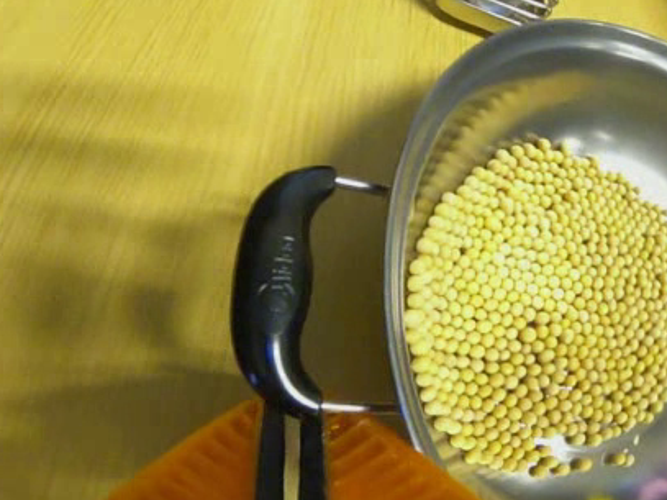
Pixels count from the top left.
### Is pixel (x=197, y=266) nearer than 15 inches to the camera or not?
Yes

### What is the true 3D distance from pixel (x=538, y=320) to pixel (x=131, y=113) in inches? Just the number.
8.4

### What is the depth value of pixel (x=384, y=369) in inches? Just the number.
8.0

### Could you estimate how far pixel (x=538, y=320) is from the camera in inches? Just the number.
8.7

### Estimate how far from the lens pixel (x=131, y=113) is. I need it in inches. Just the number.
8.8

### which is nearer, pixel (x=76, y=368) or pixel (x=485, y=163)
pixel (x=76, y=368)

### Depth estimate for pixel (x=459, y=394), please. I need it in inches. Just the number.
7.9

